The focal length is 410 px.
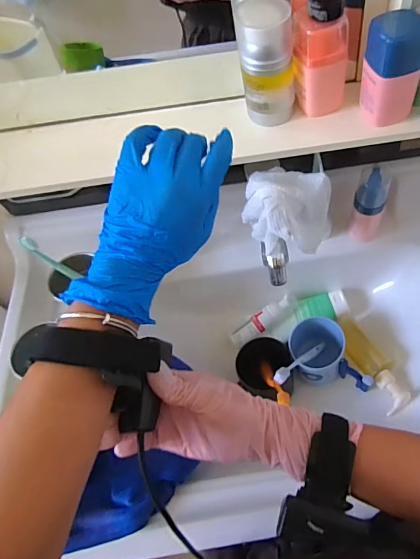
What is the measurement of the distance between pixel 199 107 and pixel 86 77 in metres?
0.191

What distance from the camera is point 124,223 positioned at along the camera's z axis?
31.3 cm

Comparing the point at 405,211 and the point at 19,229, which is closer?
the point at 405,211

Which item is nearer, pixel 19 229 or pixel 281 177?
pixel 281 177

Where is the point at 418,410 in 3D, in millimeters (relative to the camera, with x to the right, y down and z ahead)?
(310, 192, 572)

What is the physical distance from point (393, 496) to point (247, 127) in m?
0.407

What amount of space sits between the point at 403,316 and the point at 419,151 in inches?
10.58

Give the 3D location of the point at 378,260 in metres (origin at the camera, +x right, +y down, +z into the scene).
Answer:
(0.290, -0.035, 0.663)

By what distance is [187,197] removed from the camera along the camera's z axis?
0.997 ft

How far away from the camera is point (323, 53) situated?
39.9 centimetres

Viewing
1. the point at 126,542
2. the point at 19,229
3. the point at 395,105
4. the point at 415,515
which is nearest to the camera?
the point at 415,515

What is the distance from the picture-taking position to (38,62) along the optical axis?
1.702 m

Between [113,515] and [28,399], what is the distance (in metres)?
0.323

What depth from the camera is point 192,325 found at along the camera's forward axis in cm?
67.7

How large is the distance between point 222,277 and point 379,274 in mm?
268

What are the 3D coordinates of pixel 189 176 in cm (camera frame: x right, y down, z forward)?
(-1.2, -7.7, 30.5)

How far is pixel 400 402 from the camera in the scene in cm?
57.5

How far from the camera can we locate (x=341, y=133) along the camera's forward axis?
1.540 ft

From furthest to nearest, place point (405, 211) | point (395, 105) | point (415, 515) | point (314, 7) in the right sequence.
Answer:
point (405, 211)
point (395, 105)
point (314, 7)
point (415, 515)

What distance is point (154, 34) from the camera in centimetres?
184.1

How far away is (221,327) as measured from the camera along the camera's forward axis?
693 millimetres

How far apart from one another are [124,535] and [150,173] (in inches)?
15.89
